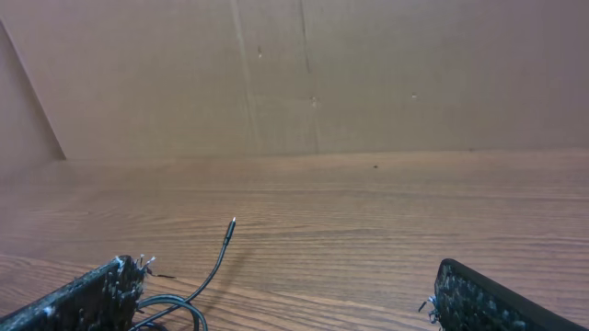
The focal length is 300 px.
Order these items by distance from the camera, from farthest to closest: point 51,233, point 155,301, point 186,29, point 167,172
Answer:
point 167,172
point 186,29
point 51,233
point 155,301

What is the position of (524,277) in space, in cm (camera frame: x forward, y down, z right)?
(29.5, 11.3, 23.2)

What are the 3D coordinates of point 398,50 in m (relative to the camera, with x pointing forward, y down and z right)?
(0.532, -0.204, 0.190)

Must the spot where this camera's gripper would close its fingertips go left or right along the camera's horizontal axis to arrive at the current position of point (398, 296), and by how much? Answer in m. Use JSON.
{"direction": "right", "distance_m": 0.107}

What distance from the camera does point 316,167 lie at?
59.8 centimetres

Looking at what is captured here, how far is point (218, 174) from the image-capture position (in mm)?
647

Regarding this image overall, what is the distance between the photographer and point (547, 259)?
1.015ft

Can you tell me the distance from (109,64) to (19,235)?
0.430m

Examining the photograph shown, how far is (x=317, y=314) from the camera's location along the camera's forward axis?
0.295 meters

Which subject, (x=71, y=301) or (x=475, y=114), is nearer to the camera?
(x=71, y=301)

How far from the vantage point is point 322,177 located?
55.3 centimetres

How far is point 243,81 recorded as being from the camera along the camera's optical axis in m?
0.647

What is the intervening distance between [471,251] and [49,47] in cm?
103.0

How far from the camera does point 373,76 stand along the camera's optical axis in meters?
0.562

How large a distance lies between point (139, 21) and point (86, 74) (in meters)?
0.241

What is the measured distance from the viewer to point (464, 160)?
0.527 metres

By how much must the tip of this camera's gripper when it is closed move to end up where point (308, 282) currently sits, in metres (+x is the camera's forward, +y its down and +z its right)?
(0.239, 0.099, 0.019)

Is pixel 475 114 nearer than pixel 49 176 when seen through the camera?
Yes

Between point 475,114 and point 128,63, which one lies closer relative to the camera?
point 475,114

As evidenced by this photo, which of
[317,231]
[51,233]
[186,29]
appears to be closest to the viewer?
[317,231]

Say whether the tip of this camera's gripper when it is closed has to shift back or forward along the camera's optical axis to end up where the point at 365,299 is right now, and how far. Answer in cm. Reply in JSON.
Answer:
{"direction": "forward", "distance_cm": 20.8}

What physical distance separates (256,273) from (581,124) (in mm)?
575

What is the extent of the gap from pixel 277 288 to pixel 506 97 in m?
0.493

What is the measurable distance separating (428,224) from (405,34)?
1.091 feet

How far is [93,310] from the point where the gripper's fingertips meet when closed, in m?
0.054

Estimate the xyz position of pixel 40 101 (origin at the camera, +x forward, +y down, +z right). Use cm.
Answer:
(86.9, -18.3, -73.7)

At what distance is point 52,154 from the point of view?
3.118 ft
